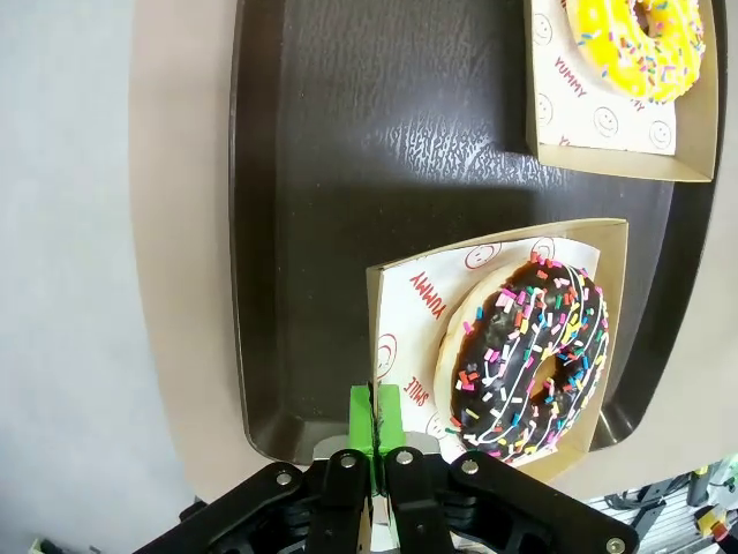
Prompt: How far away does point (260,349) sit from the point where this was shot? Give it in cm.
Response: 23.6 centimetres.

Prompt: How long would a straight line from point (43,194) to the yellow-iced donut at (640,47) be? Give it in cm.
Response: 135.4 centimetres.

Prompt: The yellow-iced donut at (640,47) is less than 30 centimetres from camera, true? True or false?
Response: True.

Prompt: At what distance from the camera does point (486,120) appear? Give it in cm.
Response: 20.4 centimetres.

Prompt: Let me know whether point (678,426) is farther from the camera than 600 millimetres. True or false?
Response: False.

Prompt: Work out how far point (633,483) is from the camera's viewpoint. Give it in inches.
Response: 13.1 inches.

